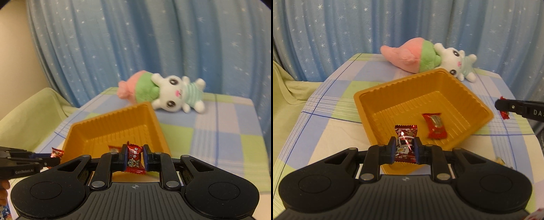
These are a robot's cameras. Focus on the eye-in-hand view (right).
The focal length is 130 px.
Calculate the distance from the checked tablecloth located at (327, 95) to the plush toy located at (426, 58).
14.0 in
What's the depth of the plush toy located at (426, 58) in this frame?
16.1 in
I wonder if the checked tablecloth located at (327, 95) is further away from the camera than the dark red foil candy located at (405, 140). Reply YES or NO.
YES
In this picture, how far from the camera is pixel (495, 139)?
11.6 in
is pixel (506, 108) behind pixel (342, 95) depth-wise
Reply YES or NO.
NO
